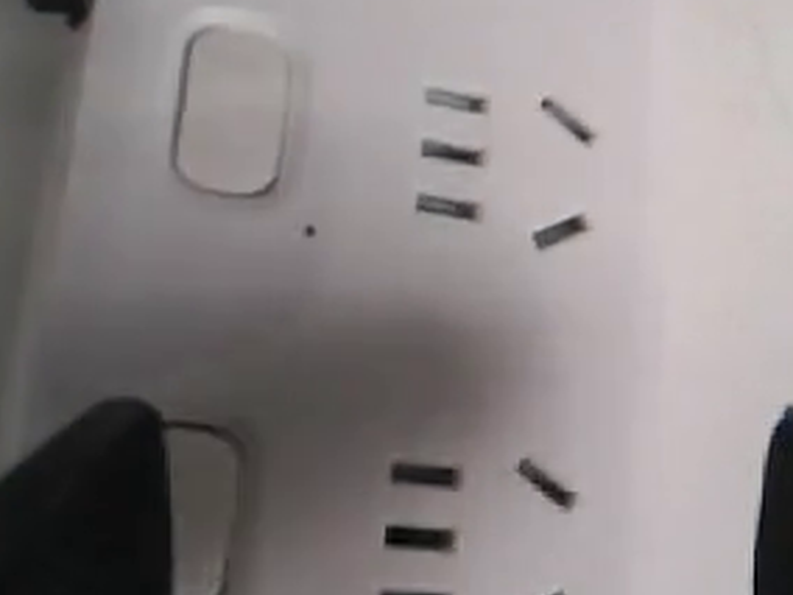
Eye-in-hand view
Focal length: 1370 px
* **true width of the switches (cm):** 1.1
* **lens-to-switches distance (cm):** 14.2
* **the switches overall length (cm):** 1.7
